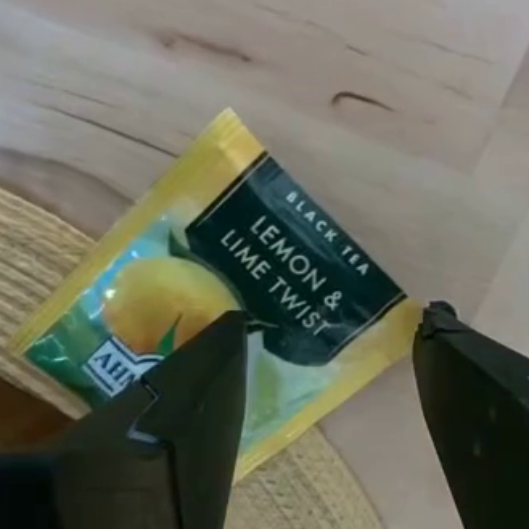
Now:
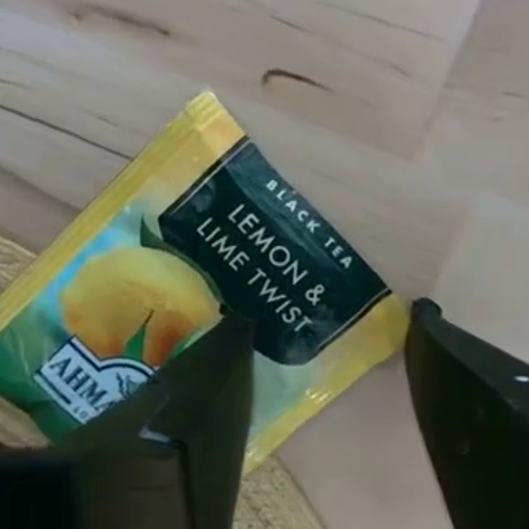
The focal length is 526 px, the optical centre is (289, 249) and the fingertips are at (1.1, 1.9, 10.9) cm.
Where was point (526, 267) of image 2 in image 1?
out of view
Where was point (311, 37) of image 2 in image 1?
[376, 63]
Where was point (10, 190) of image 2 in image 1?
[102, 198]
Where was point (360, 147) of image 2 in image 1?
[420, 161]
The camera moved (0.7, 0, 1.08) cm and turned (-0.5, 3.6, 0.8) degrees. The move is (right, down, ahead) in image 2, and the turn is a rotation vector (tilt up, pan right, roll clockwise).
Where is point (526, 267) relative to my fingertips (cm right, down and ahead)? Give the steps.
Match in image 1: out of view, so can't triangulate
Depth ≈ 10.8 cm
Right of the camera = (x - centre x) * depth / focal length = (526 - 289) * 10.8 / 526 = 4.9 cm
Down from the camera = (y - centre y) * depth / focal length = (267 - 249) * 10.8 / 526 = 0.4 cm
From the fingertips = (right, down, depth) - fingertips = (4.9, 0.4, 10.8) - (1.1, 1.9, 10.9) = (3.8, -1.5, -0.1) cm
Would the fingertips close on that exact spot? maybe
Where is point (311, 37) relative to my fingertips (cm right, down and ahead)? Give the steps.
Match in image 1: (376, 63)
Lens distortion: small
Without the rotation = (376, 63) rotated by (0.5, -3.6, -0.8) degrees = (340, 58)
Disparity in x = 340 - 311 = 29 px
Pixels from centre = 340 - 289 = 51 px
Depth = (focal length * move right - pixels from centre * move ahead) / disparity = (526 * 0.7 - 51 * 1.08) / 29 = (368.2 - 55.08) / 29 = 313.12 / 29 = 10.8 cm
Right of the camera = (x - centre x) * depth / focal length = (311 - 289) * 10.8 / 526 = 0.5 cm
Down from the camera = (y - centre y) * depth / focal length = (37 - 249) * 10.8 / 526 = -4.4 cm
From the fingertips = (right, down, depth) - fingertips = (0.5, -4.4, 10.8) - (1.1, 1.9, 10.9) = (-0.6, -6.3, -0.1) cm
Would the fingertips close on that exact spot? no
